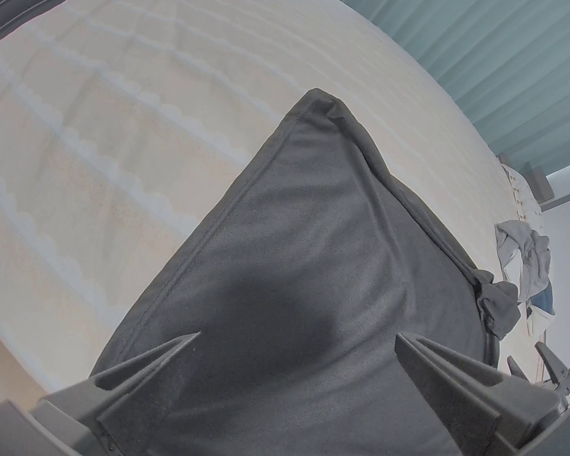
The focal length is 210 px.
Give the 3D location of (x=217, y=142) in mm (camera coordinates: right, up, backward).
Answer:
(-61, 78, -180)

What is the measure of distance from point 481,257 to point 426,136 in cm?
28.8

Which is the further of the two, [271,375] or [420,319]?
[420,319]

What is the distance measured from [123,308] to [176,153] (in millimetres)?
126

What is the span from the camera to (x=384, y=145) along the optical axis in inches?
11.26

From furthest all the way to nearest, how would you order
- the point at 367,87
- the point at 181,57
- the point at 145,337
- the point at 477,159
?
the point at 477,159, the point at 367,87, the point at 181,57, the point at 145,337

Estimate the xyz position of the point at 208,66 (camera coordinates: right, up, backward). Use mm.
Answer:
(-92, 191, -205)

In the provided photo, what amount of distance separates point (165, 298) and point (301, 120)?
21.7 cm

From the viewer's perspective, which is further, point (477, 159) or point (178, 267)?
point (477, 159)

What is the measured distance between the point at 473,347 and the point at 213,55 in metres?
0.575

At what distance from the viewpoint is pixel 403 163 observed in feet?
0.960

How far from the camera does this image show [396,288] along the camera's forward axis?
7.80 inches

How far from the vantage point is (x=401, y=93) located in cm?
41.5

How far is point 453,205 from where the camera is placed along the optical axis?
330 mm

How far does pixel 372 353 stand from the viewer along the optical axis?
0.536 feet

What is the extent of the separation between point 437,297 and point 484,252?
0.882ft

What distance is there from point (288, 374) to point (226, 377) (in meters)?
0.046

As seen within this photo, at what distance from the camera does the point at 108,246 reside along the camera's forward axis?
0.121 meters

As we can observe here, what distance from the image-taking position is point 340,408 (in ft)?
0.444

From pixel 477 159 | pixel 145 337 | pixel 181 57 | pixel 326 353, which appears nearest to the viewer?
pixel 145 337

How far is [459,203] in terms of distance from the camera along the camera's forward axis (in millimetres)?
348

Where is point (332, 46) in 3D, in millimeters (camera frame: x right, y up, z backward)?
(95, 391, -358)

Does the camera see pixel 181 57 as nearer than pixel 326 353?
No
